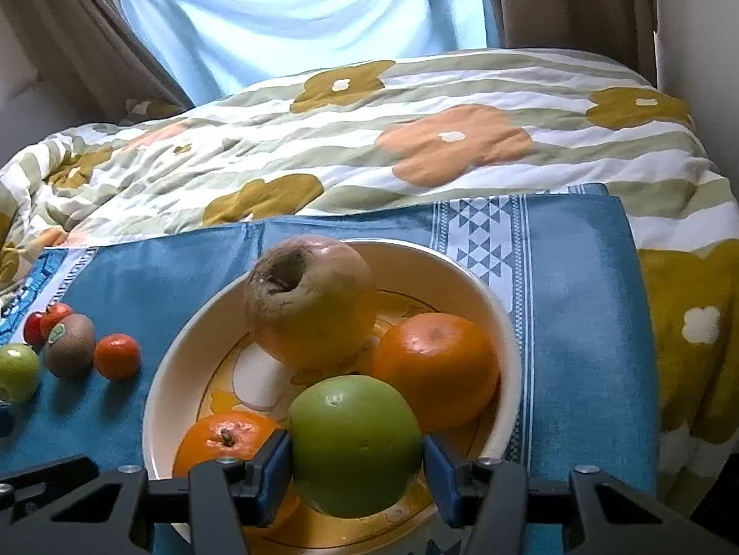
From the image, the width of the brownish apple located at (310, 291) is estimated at 2.7 inches.
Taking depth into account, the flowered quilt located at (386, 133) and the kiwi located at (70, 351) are 28.2 inches apart.
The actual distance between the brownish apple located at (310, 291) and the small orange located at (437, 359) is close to 2.8 inches.
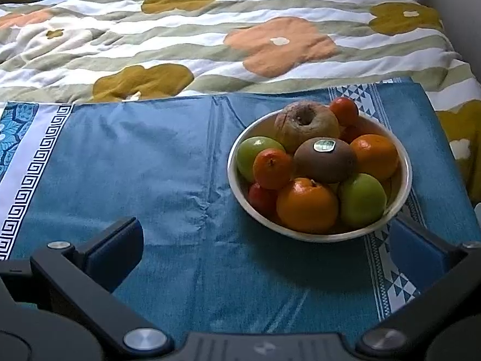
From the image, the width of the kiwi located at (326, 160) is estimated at 2.5 inches.
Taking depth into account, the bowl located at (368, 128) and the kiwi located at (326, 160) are 5.0 inches apart.
